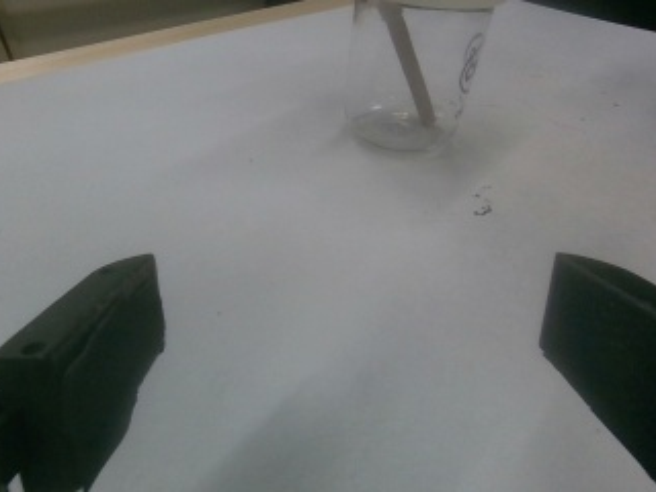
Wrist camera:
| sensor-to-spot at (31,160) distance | 23.6 centimetres |
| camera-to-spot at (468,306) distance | 18.4 centimetres |
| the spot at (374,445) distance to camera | 13.9 centimetres |
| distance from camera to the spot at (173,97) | 30.3 centimetres |
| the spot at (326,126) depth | 28.9 centimetres |
